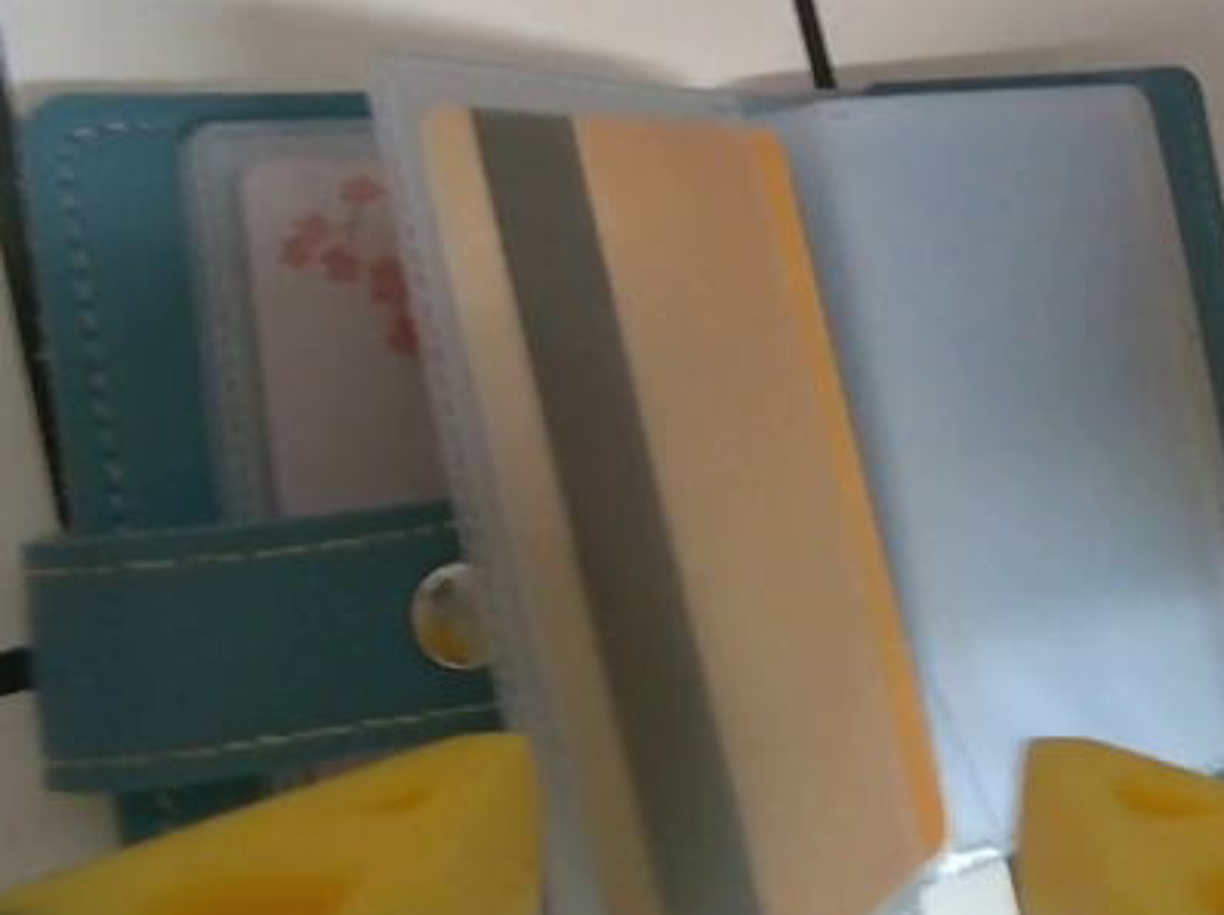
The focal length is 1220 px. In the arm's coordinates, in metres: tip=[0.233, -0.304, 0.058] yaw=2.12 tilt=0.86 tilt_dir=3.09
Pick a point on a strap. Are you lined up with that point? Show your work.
Strap: pixel (198, 651)
Where the gripper would land if it went straight down: (655, 767)
Gap right in the image ≈ -0.037 m
Gap up in the image ≈ 0.010 m
Image right, in the arm's axes = (cos(yaw), sin(yaw)) = (cos(2.12), sin(2.12)) = (-0.522, 0.853)
Image up, in the arm's axes = (-sin(yaw), cos(yaw)) = (-0.853, -0.522)
Move = gap right × image right + gap up × image up = -0.037 × (-0.522, 0.853) + 0.010 × (-0.853, -0.522) = (0.011, -0.037) m
Target = tip + move = (0.233, -0.304) + (0.011, -0.037) = (0.244, -0.341) m
Length of the move = √(0.011² + (-0.037)²) = 0.039 m
Lined up (within 0.02 m)? 0.039 ≥ 0.02, so no
